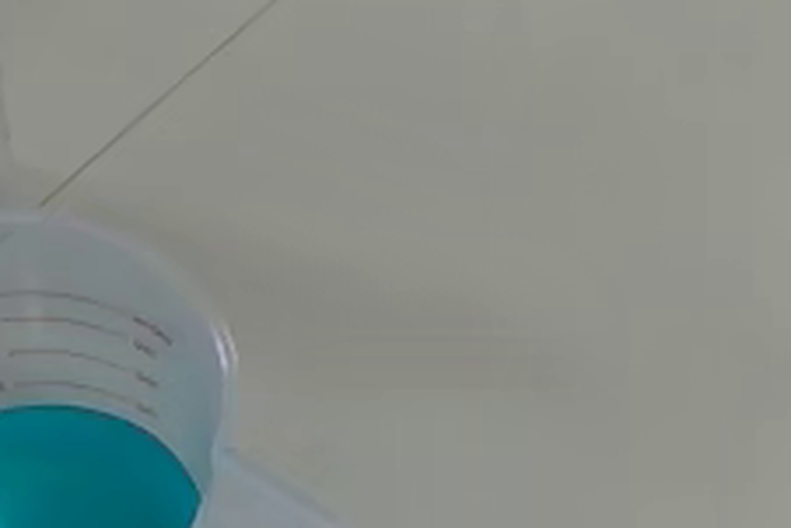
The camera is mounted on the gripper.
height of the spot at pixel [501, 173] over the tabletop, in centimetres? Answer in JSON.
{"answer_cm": 0.0}
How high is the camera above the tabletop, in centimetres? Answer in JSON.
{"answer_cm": 30.9}
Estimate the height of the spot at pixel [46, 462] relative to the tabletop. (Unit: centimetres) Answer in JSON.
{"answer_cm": 2.8}
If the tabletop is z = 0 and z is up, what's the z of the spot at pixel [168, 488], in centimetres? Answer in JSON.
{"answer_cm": 2.8}
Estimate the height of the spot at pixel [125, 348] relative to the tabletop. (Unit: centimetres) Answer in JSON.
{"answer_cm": 6.0}
